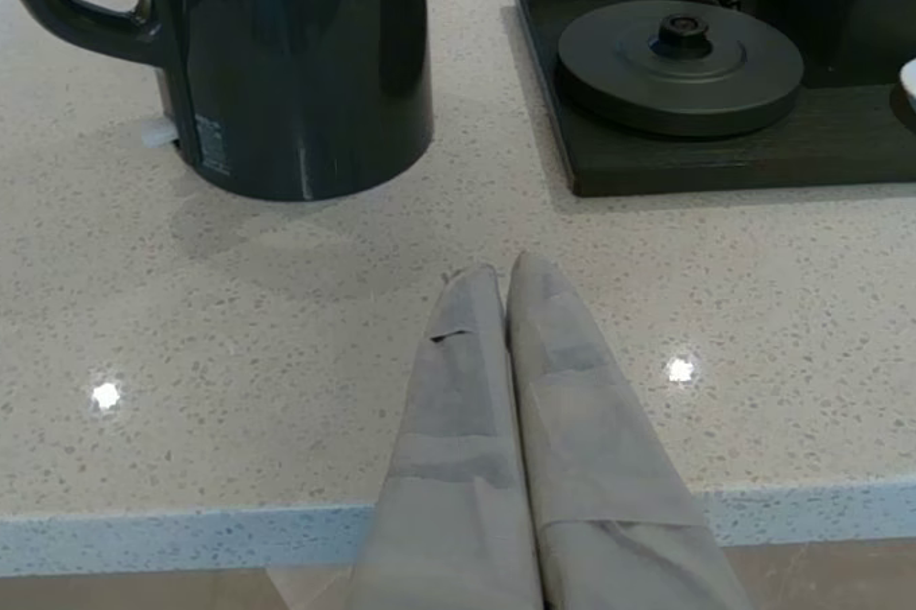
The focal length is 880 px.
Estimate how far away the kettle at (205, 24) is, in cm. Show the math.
Real size ≈ 16.8 cm
Edge pixels: (41, 24), (427, 24)
Size in the image = 427 − 41 = 386 px
Distance = focal length × real size ÷ size in the image = 880 × 16.8 ÷ 386 = 38.3 cm
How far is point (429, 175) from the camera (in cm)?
46.1
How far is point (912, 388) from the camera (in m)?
0.348
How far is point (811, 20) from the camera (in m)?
0.523
